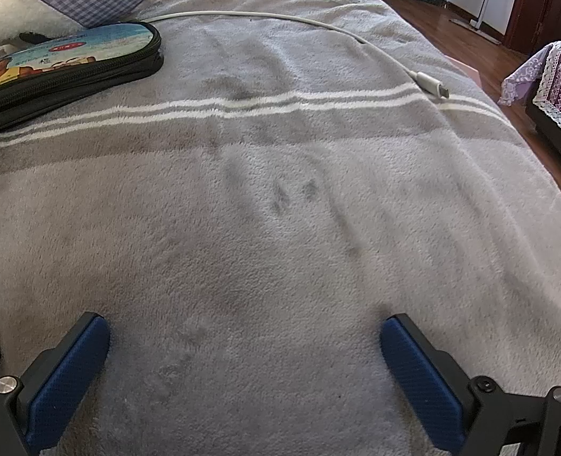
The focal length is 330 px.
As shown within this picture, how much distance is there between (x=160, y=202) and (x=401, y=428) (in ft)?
0.56

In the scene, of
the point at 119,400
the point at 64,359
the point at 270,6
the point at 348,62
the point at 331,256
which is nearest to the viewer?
the point at 64,359

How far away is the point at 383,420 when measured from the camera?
0.12 meters

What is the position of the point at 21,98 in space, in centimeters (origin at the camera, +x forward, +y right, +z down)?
(21.7, -23.7, -12.1)

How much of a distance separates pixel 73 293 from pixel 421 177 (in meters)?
0.22

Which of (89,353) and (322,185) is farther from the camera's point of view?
(322,185)

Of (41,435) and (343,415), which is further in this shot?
(343,415)

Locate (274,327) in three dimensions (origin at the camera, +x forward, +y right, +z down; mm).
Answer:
(142, -2, 44)

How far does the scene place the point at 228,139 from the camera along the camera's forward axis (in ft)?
0.70

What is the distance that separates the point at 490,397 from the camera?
2.99 inches

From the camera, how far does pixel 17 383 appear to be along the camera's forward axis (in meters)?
0.06

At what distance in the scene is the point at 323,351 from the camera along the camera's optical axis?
0.450 ft

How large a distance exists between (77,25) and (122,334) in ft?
1.31

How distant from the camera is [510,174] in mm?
217

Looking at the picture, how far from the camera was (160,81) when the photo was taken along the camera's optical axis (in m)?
0.27

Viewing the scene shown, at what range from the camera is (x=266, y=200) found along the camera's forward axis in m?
0.18

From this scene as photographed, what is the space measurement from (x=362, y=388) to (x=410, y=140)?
178 mm

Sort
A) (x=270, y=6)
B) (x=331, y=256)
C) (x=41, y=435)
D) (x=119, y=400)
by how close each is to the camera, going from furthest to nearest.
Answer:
(x=270, y=6) > (x=331, y=256) > (x=119, y=400) > (x=41, y=435)

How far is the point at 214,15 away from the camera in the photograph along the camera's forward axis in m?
0.39

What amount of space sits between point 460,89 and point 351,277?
0.26 metres

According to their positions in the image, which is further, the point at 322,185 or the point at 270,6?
the point at 270,6

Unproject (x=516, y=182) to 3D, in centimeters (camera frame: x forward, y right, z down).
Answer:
(21.2, 19.1, -3.5)

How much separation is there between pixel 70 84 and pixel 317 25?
0.990 feet
